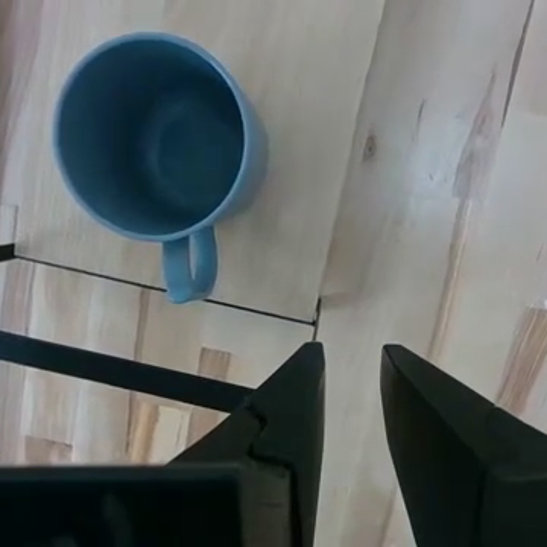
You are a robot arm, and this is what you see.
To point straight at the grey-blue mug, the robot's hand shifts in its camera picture up.
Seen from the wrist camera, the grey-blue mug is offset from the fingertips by 10.0 cm left.
